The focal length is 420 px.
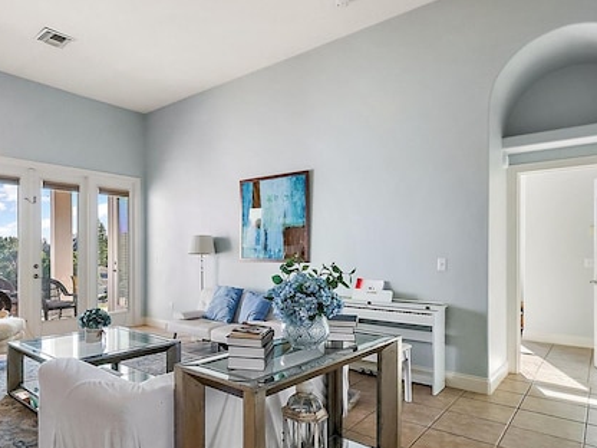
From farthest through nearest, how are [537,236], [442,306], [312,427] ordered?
1. [537,236]
2. [442,306]
3. [312,427]

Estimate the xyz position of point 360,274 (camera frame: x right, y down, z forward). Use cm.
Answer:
(60, 52, 425)

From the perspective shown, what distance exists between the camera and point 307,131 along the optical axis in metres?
4.69

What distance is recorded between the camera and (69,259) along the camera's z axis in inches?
213

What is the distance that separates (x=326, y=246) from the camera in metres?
4.50

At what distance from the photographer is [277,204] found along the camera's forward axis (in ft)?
15.9

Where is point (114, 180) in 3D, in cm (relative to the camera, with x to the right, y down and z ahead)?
(-279, -66, 598)

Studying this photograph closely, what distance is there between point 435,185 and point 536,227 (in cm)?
278

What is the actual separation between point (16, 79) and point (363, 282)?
15.7 ft

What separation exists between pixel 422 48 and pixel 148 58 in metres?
2.88

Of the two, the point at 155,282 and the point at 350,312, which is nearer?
the point at 350,312

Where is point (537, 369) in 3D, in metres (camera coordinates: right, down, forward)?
(2.34, 1.46, 4.40)

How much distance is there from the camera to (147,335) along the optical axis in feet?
11.9

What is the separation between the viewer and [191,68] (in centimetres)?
498

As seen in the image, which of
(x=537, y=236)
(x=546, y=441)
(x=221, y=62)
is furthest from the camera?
(x=537, y=236)

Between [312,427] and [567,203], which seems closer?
[312,427]

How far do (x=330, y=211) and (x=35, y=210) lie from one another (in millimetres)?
3793

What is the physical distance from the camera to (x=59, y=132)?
5.26 meters

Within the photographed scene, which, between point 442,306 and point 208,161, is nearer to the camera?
point 442,306

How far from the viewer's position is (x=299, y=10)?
154 inches

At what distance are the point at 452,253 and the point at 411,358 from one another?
3.26 feet

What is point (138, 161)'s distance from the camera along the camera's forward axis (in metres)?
6.29

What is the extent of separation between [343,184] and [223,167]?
180 cm
